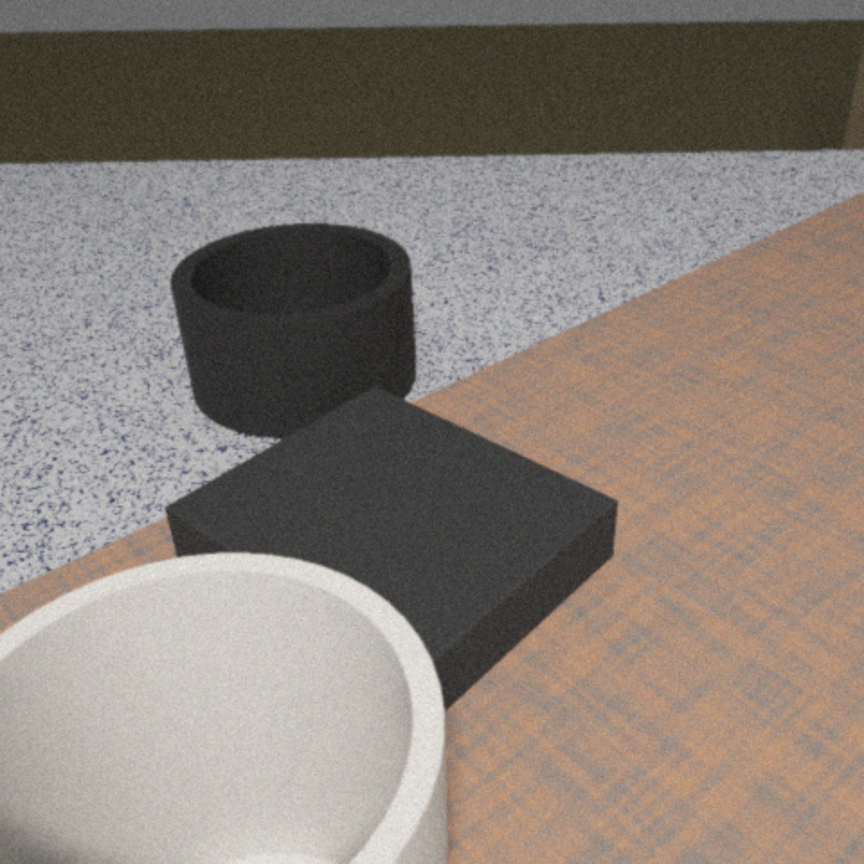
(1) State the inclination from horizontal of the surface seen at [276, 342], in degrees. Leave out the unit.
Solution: 90
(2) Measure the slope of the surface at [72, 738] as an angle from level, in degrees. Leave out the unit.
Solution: 89
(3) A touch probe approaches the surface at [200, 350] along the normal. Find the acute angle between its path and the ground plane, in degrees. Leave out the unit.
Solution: 0
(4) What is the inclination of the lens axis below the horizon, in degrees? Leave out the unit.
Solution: 34
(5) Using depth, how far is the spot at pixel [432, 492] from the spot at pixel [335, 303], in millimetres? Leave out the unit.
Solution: 155
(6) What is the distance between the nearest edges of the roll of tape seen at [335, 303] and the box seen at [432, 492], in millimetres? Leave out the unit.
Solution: 13
